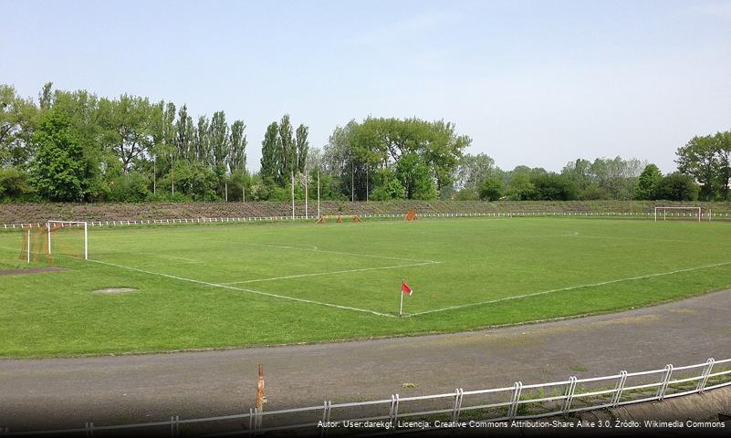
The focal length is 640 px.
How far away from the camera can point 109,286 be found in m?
27.9

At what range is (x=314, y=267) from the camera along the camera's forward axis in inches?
1378

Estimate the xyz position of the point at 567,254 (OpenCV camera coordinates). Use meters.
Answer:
(13.44, 2.34, 42.47)

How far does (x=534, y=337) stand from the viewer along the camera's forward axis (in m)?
18.1

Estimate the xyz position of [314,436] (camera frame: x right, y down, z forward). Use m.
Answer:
(-0.71, 3.02, 8.84)

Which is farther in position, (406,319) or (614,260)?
(614,260)

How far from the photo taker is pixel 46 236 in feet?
193

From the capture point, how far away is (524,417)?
968cm

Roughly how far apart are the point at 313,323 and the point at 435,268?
15.6 meters

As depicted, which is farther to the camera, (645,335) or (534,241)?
(534,241)

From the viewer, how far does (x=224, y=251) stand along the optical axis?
1778 inches

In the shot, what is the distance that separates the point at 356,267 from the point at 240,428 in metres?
25.3

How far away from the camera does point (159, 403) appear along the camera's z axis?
11812mm

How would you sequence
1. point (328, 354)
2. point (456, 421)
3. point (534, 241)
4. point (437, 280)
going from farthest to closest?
1. point (534, 241)
2. point (437, 280)
3. point (328, 354)
4. point (456, 421)

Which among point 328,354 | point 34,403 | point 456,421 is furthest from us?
point 328,354

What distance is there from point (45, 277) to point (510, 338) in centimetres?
2324

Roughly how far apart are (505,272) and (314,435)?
25.0 m

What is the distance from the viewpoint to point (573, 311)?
71.6 ft

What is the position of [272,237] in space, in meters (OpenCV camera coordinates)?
(-8.72, 1.75, 59.69)

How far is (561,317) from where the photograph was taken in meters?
20.9

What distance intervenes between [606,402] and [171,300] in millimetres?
17730

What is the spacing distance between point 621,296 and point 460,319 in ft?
28.2

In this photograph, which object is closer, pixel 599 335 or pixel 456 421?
pixel 456 421
